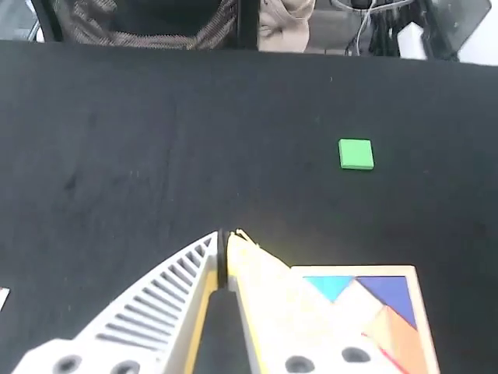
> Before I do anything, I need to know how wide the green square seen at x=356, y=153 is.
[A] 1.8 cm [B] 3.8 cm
B
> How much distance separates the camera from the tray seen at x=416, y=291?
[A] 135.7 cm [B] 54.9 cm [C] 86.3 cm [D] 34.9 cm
D
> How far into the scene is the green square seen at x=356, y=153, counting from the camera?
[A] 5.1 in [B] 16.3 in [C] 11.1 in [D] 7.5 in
B
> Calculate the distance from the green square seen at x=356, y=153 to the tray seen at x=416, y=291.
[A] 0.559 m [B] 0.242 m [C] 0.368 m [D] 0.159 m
D
